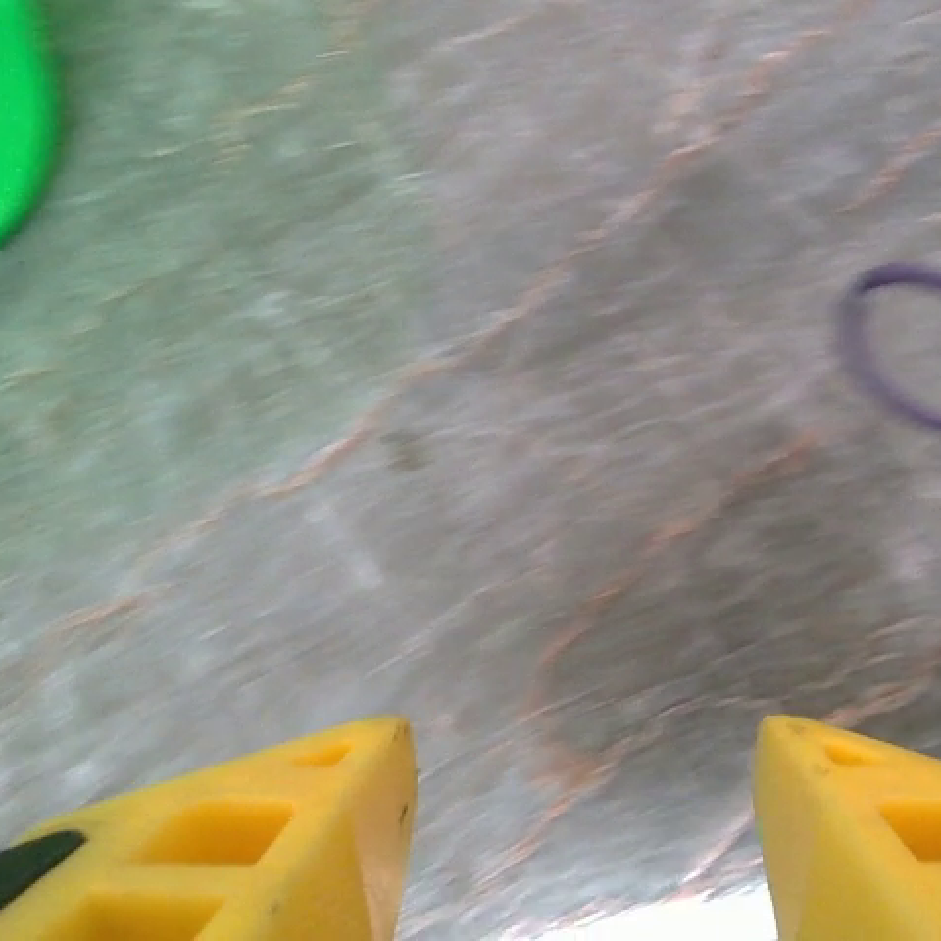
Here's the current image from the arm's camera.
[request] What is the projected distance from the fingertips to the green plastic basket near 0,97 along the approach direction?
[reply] 9.3 centimeters more.
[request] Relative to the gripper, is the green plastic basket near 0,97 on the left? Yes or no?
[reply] Yes.
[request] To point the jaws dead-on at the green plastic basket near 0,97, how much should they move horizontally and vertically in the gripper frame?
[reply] It's 11.1 centimeters to the left and 7.2 centimeters up.
